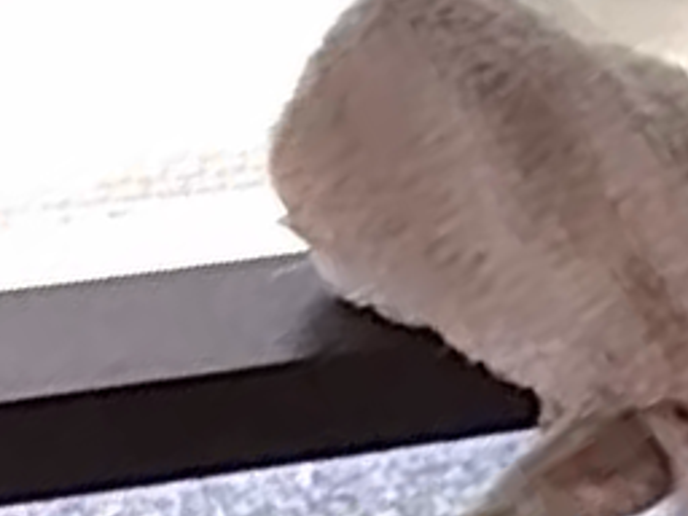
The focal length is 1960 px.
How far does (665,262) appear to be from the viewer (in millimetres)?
372

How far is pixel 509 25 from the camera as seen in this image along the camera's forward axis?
1.276ft

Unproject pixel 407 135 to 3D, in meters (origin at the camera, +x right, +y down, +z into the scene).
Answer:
(0.012, -0.024, 0.381)

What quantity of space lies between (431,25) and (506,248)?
45 millimetres

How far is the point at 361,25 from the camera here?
1.254 ft

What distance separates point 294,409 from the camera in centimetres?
42.1

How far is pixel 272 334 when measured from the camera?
16.67 inches

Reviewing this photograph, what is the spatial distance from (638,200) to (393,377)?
0.076 meters

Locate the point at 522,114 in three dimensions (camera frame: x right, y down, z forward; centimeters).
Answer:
(3.4, -2.7, 38.0)

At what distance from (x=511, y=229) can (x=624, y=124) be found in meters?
0.029

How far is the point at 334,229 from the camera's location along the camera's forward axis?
0.394 meters

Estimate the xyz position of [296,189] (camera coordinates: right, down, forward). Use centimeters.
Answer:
(-1.0, -1.4, 39.7)

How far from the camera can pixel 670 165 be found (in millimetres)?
371

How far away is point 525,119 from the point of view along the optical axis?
0.380 meters

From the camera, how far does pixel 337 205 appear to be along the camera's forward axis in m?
0.392
